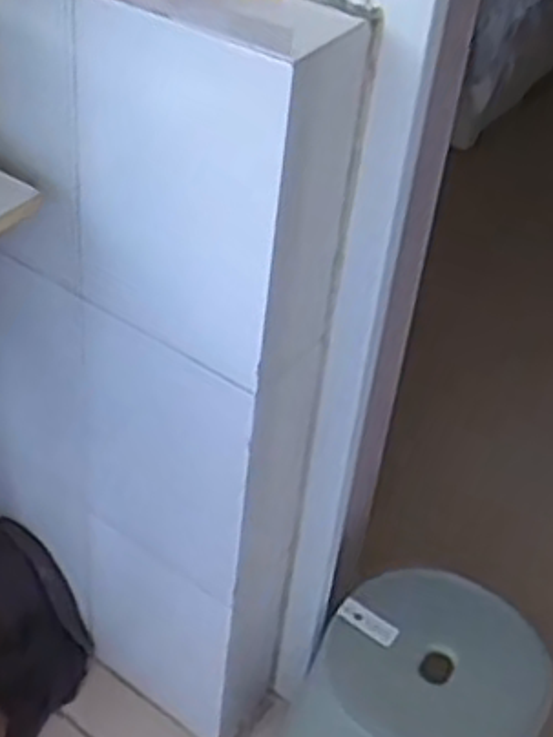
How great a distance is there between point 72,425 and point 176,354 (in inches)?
9.11

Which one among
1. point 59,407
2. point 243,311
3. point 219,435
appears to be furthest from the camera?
point 59,407

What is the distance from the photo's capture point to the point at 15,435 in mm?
1181

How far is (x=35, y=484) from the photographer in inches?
47.85

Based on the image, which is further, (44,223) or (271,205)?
(44,223)

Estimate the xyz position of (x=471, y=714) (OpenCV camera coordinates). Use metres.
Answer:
(0.200, 0.358, 1.138)

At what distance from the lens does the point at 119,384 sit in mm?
1028

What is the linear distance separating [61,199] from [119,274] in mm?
84

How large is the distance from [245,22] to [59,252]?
0.275 metres

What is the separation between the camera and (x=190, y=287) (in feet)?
2.920

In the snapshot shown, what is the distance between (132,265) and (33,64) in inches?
7.52

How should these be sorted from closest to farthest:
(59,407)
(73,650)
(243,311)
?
(243,311), (59,407), (73,650)

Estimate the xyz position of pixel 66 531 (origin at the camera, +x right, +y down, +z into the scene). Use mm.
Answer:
(-252, 195, 1243)

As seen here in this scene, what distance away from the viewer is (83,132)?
0.846m

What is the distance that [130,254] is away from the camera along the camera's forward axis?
899 millimetres

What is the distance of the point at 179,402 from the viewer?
99.0cm

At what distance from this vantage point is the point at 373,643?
118.0 cm

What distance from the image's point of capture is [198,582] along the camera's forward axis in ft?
3.729

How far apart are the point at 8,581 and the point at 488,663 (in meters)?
0.562

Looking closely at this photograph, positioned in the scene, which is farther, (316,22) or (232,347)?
(232,347)

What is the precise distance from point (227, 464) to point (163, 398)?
0.293 feet

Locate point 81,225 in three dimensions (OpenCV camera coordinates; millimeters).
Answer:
(-173, -127, 904)
